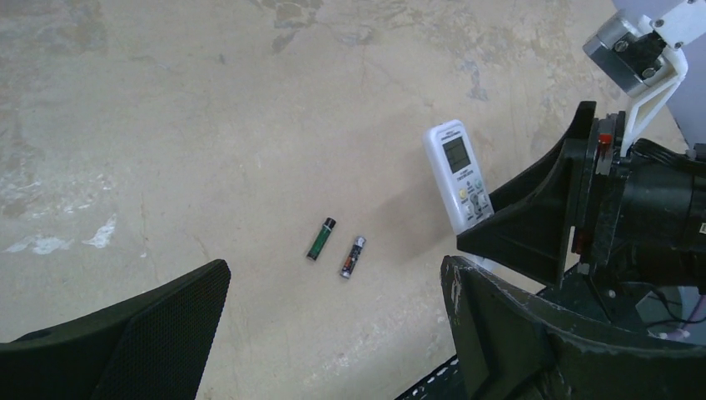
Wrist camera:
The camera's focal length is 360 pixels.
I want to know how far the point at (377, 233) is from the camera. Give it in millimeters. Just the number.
367

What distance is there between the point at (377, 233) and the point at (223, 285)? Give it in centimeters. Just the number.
24.0

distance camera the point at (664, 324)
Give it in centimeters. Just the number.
45.8

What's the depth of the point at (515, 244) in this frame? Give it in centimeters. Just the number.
25.7

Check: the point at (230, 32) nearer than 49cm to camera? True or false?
true

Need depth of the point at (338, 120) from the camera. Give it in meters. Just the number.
0.377

